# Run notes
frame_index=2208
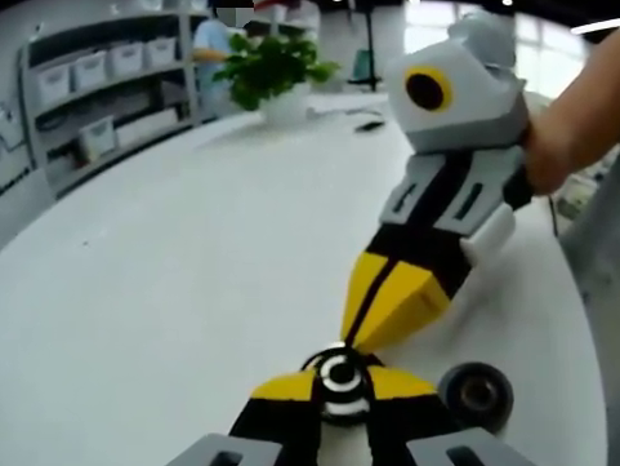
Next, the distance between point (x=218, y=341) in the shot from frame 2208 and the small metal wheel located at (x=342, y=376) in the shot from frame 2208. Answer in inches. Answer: Close to 3.5in.
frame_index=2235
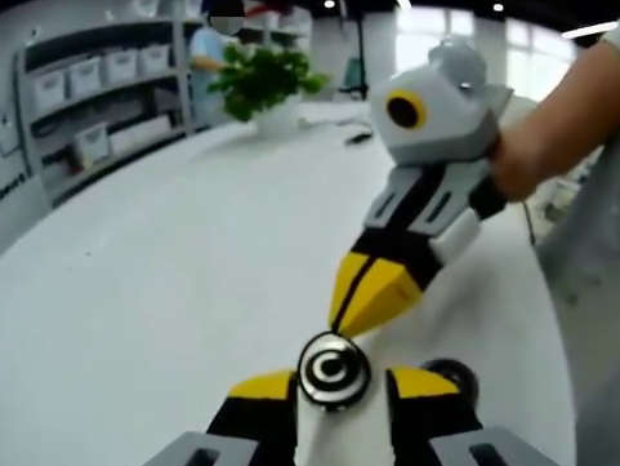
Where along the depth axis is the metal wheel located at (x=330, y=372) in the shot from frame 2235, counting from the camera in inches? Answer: That's 5.5in.
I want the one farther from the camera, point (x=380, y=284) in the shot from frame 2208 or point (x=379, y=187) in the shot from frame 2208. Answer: It's point (x=379, y=187) in the shot from frame 2208.
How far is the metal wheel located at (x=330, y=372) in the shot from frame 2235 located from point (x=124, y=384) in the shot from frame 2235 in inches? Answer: Close to 6.4in.
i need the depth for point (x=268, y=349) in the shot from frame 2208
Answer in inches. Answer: 6.1in.
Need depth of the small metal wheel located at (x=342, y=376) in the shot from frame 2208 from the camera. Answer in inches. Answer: Roughly 4.7in from the viewpoint.
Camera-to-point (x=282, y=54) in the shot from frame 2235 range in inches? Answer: It's about 26.6in away.
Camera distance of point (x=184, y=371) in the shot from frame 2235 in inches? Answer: About 6.5in from the camera.
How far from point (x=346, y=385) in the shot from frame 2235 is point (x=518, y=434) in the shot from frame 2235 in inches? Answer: Close to 4.5in.
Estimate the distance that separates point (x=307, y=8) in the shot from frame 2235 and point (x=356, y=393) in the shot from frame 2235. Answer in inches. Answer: That's roughly 217.4in.
